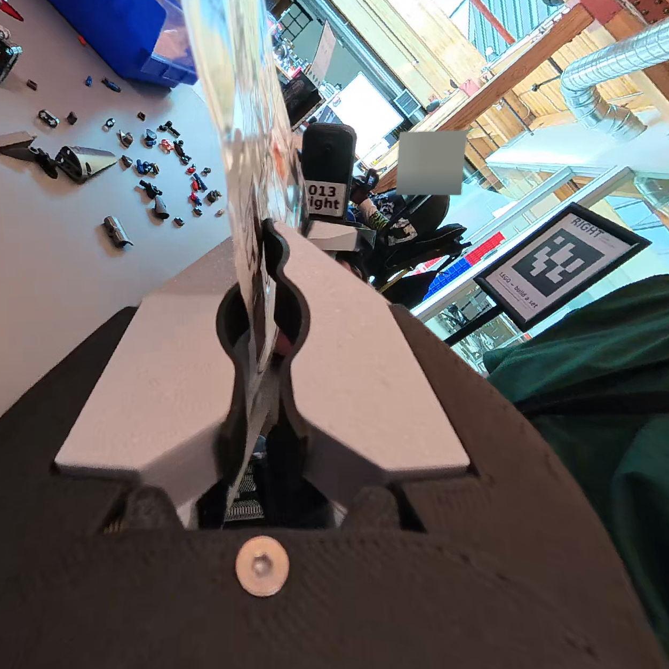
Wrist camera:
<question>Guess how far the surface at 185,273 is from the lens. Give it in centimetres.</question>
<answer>10.0cm.</answer>
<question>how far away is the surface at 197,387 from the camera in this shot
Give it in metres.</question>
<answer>0.075m.</answer>
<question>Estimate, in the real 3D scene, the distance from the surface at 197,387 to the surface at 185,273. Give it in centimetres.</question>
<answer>3.7cm.</answer>
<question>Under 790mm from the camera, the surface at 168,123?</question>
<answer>Yep.</answer>
